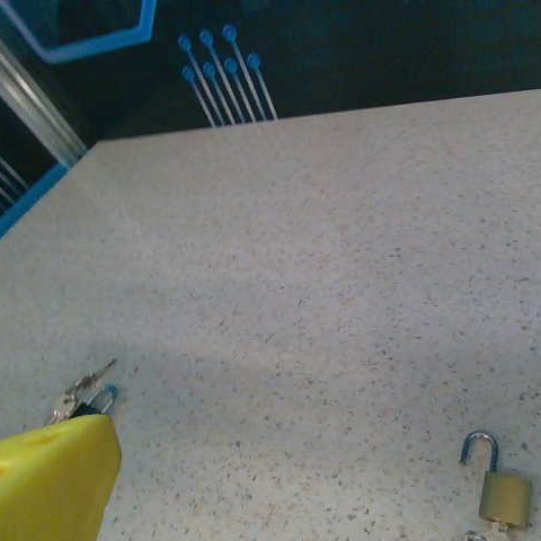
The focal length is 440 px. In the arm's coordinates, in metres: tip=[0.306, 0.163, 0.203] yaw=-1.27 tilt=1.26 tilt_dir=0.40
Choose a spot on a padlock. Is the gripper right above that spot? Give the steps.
Padlock: at (506, 493)
Going straight down, the gripper lands: below the picture
Error right in the picture ≈ 0.041 m
Error up in the picture ≈ 0.045 m
Picture right, in the arm's axes = (cos(yaw), sin(yaw)) = (cos(-1.27), sin(-1.27)) = (0.296, -0.955)
Picture up, in the arm's axes = (-sin(yaw), cos(yaw)) = (0.955, 0.296)
Move = error right · picture right + error up · picture up = 0.041 · (0.296, -0.955) + 0.045 · (0.955, 0.296) = (0.055, -0.026) m
Goal = tip + move = (0.306, 0.163) + (0.055, -0.026) = (0.361, 0.137) m
Length of the move = √(0.055² + (-0.026)²) = 0.061 m
Lined up (within 0.02 m)? 0.061 ≥ 0.02, so no
